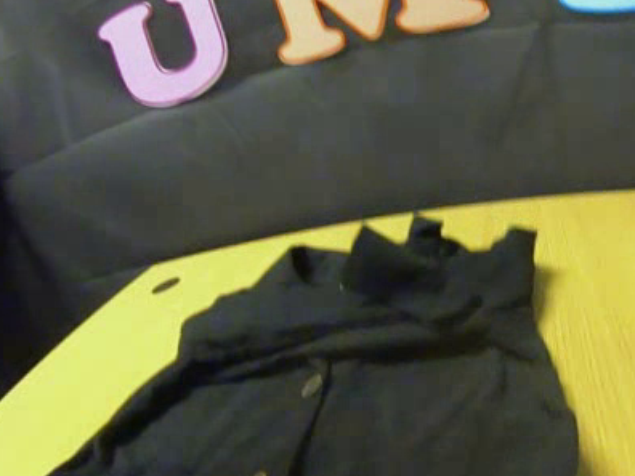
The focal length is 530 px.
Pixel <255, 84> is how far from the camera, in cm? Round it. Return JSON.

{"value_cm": 93}

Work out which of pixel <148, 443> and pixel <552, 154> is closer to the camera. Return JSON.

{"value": "pixel <148, 443>"}

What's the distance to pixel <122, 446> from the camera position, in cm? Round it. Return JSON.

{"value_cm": 40}

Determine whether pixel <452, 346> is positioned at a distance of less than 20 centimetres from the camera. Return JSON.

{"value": false}

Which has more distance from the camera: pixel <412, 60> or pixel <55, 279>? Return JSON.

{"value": "pixel <55, 279>"}

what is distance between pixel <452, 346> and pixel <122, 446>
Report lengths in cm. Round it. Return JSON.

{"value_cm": 30}

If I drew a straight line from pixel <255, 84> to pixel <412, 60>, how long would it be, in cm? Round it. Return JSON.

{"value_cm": 27}

